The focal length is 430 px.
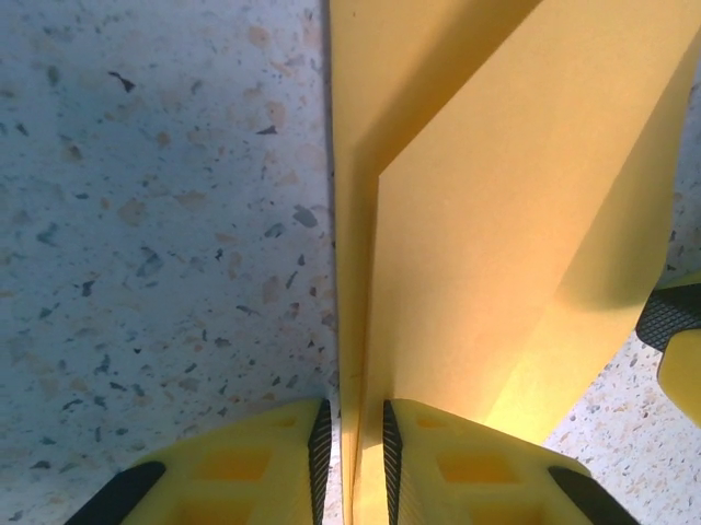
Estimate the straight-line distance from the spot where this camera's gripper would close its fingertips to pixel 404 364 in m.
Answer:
0.016

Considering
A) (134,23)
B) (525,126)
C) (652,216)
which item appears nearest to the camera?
(134,23)

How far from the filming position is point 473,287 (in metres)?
0.095

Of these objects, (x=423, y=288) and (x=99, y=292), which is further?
(x=423, y=288)

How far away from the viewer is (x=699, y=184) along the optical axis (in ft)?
0.372

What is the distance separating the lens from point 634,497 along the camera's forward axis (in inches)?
6.24

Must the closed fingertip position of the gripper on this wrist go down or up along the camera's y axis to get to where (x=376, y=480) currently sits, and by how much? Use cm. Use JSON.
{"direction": "down", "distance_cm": 2.0}

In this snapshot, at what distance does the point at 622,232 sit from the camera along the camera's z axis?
10.8 cm

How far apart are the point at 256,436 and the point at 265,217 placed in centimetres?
3.7

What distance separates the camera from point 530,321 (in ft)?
0.345

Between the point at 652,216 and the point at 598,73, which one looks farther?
the point at 652,216

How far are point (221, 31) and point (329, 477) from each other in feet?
0.308

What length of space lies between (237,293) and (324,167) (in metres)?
0.028

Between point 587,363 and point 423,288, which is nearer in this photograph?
point 423,288

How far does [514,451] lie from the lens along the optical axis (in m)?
0.067

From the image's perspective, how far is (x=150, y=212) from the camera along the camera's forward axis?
68 mm

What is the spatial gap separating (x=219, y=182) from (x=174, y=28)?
2.3 cm

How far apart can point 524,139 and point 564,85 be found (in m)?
0.014

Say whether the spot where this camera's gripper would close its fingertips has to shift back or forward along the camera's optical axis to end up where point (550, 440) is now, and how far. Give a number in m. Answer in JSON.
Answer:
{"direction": "forward", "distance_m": 0.034}

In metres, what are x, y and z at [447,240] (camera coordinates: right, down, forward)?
(0.020, -0.005, 0.089)

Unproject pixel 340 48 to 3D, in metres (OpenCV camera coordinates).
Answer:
(-0.002, -0.035, 0.069)

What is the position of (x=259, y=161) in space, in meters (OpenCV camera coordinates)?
(-0.015, -0.017, 0.071)

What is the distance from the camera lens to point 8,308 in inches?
2.55

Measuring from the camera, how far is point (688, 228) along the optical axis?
0.386ft

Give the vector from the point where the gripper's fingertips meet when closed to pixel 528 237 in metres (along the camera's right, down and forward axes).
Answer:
(0.039, -0.040, 0.004)

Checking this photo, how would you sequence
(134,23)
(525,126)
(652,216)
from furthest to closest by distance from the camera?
(652,216) > (525,126) > (134,23)
